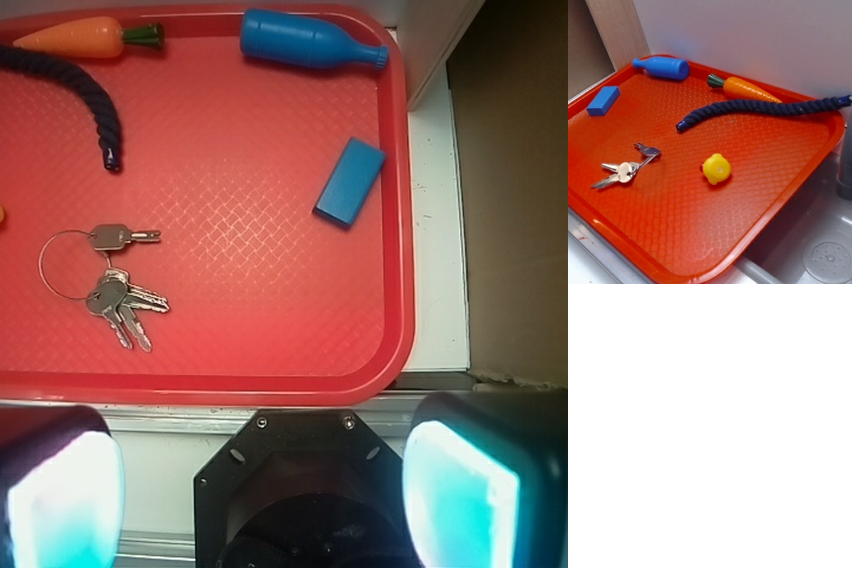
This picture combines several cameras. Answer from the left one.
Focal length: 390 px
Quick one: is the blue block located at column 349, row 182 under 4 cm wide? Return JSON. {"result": true}
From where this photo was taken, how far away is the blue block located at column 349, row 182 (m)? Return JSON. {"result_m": 0.283}
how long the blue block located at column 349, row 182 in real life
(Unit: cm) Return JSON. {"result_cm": 6.5}
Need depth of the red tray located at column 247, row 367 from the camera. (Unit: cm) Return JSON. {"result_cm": 28.3}
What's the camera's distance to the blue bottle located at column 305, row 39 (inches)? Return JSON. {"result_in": 11.1}
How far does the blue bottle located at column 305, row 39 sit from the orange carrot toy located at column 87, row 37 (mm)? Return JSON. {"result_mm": 170}
